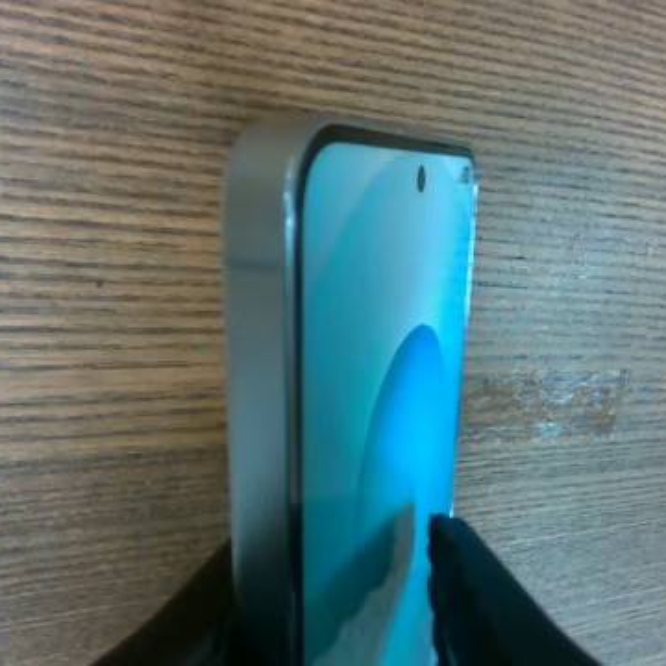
Check whether the phone near <320, 604> sits less than 0.05 metres away from the jaw tips.
Answer: Yep.
